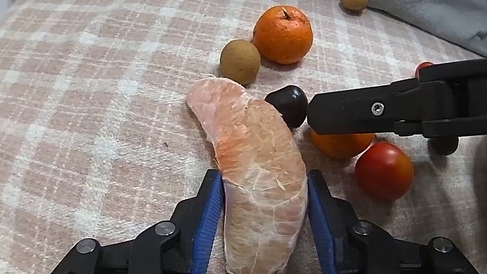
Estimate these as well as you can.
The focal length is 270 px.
The large orange located at (282,35) less wide than 1.7 cm?
(a) No (b) Yes

(a)

Nearer to camera: the large orange located at (282,35), or the cherry tomato located at (383,169)?
(a) the cherry tomato (b) the large orange

(a)

Along the viewing direction, how far away is the peeled pink pomelo segment located at (260,163)?
(a) 3.8 cm (b) 6.6 cm (c) 20.1 cm (d) 11.5 cm

(d)

